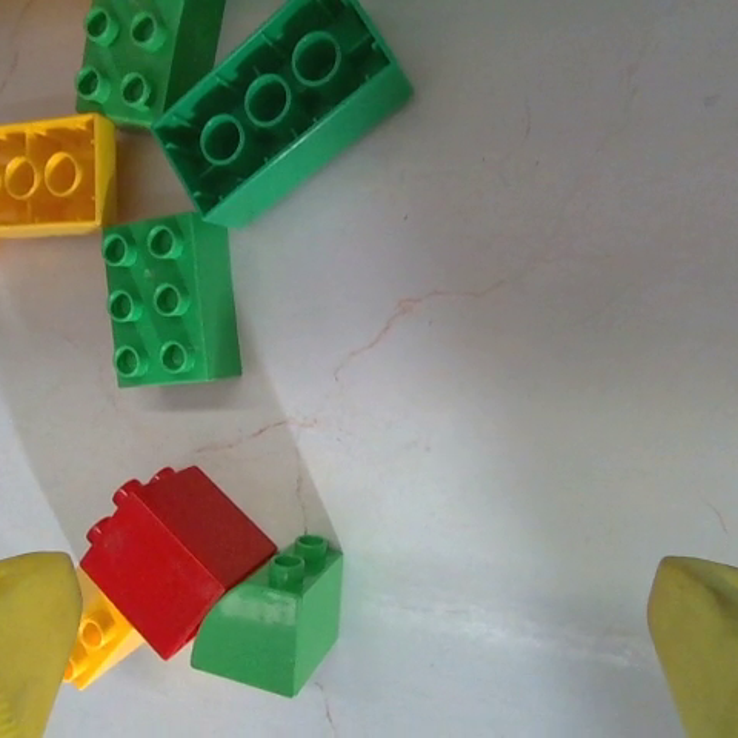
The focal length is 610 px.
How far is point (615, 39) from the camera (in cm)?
14.7
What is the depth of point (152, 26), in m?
0.166
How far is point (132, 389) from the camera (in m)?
0.201
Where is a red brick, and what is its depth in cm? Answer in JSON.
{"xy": [176, 554], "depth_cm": 16.2}
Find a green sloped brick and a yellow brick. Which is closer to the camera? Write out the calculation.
Green sloped brick: at (271, 615), depth ≈ 15.4 cm
Yellow brick: at (22, 177), depth ≈ 18.5 cm
Comparison: 15.4 < 18.5
Closer: green sloped brick
